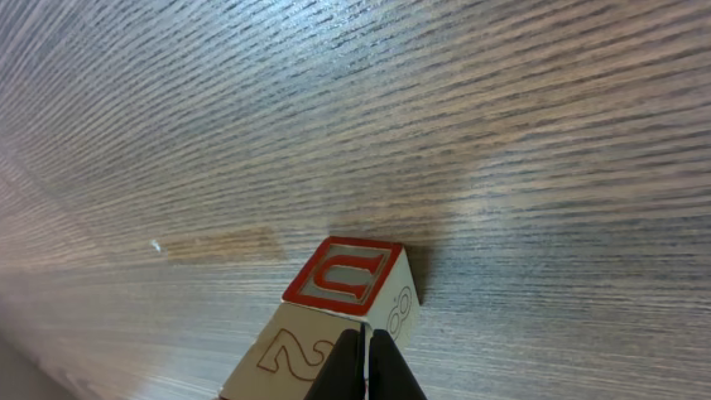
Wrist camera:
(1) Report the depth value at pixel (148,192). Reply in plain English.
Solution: 0.179 m from the camera.
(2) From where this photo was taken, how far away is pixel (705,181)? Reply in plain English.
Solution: I'd estimate 0.080 m.
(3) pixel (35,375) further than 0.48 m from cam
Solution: Yep.
